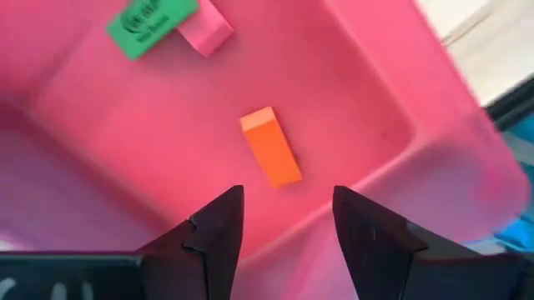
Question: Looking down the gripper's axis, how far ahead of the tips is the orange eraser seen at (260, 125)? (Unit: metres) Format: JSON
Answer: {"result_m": 0.056}

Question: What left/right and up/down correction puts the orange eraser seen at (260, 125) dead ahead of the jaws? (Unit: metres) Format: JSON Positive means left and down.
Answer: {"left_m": 0.015, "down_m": -0.017}

